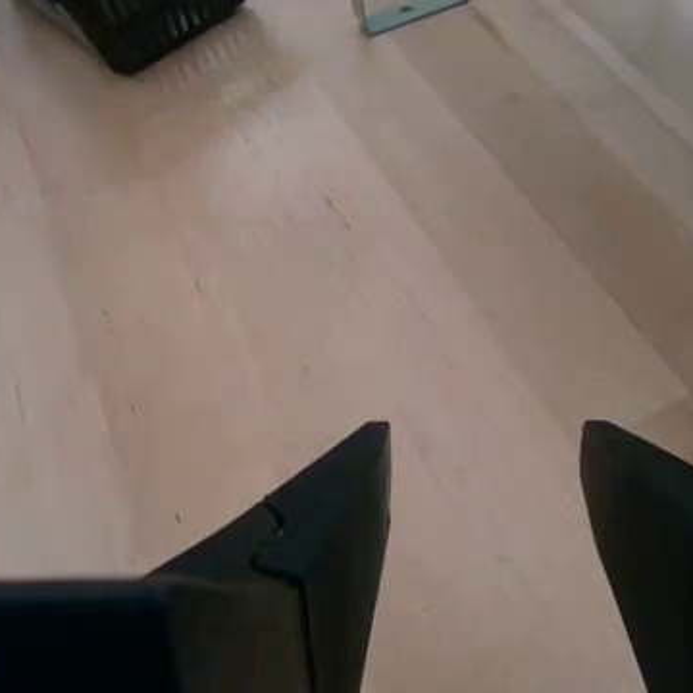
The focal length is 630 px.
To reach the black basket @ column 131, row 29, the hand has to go left.
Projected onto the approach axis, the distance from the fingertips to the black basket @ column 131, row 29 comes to 251 mm.
